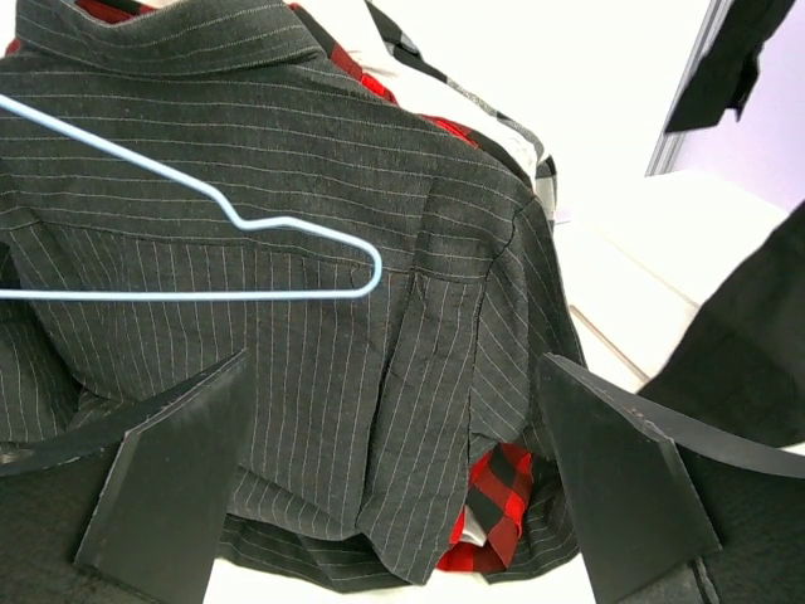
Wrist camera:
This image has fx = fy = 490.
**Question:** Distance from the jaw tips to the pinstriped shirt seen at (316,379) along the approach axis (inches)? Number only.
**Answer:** 4

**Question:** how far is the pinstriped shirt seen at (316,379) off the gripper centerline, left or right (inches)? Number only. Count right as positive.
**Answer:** -2

